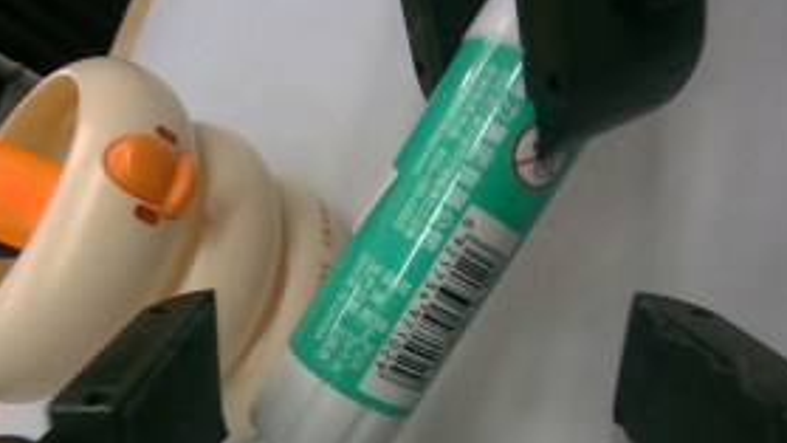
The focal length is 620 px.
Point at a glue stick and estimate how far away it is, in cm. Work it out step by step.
Position in the image: (427, 252)
Endpoints: (377, 205), (499, 276)
Size in the image = sqrt((499 - 377)**2 + (276 - 205)**2) = 141 px
Actual size ~ 2.2 cm
Depth = focal length * actual size / size in the image = 620 * 2.2 / 141 = 9.7 cm
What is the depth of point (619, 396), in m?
0.100
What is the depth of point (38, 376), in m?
0.150
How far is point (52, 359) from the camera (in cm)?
14.7
